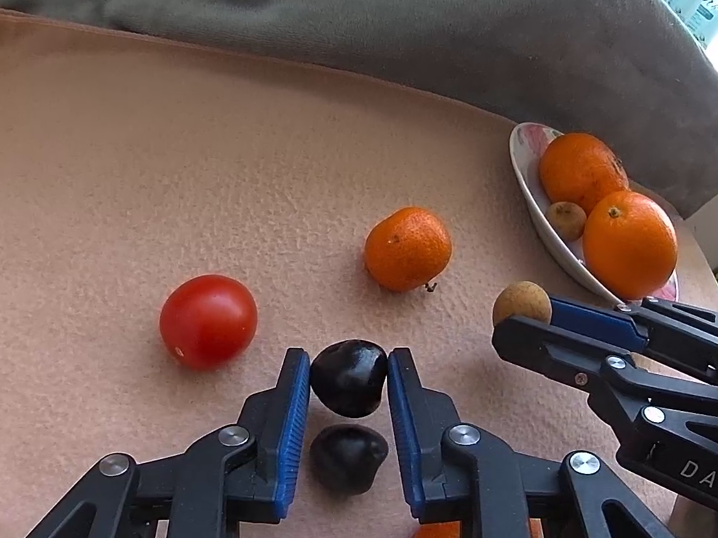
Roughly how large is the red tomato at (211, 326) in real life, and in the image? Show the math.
Physical size ≈ 2.9 cm
Edge pixels: (185, 281), (231, 359)
Size in the image = √((231 − 185)² + (359 − 281)²) = 91 px
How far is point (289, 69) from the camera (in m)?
0.245
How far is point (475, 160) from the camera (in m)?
0.261
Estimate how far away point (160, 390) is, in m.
0.115
